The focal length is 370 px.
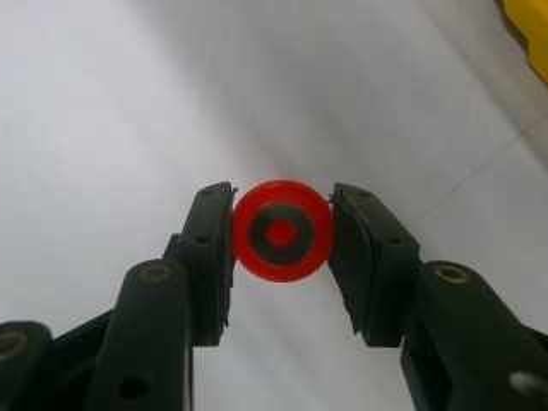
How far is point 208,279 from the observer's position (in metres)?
0.07

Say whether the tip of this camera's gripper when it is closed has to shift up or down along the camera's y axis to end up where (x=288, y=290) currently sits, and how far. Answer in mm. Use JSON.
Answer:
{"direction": "down", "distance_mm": 33}

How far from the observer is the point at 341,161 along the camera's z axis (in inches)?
7.32

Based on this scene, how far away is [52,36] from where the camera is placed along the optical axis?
7.26 inches

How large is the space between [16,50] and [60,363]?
0.622ft

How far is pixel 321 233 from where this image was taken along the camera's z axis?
90 millimetres

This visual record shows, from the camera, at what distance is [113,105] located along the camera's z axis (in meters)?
0.18

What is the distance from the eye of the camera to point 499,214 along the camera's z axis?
0.19 meters

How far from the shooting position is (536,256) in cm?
18.6

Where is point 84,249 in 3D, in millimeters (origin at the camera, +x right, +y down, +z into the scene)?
(-95, 22, 180)

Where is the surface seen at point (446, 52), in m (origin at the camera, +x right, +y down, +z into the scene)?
(0.086, -0.076, 0.190)

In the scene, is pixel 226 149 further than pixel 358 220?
Yes

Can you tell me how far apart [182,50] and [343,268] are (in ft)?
0.49

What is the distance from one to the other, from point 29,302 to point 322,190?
156mm

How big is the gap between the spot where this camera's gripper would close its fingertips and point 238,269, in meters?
0.08

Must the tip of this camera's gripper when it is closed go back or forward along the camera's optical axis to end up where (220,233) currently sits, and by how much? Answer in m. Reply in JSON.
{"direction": "back", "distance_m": 0.032}

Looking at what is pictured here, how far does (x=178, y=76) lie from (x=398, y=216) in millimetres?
130

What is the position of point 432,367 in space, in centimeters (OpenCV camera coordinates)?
(2.7, 2.8, 6.6)

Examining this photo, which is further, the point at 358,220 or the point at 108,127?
the point at 108,127

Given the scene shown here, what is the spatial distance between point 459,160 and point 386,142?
0.04 metres

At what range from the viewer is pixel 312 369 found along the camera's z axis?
0.592 feet

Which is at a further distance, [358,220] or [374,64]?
[374,64]

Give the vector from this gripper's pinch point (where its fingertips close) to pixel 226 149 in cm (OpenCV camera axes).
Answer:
(-2.6, -3.6, 7.2)

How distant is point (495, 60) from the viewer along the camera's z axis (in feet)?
0.62

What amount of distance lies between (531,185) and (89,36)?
233mm
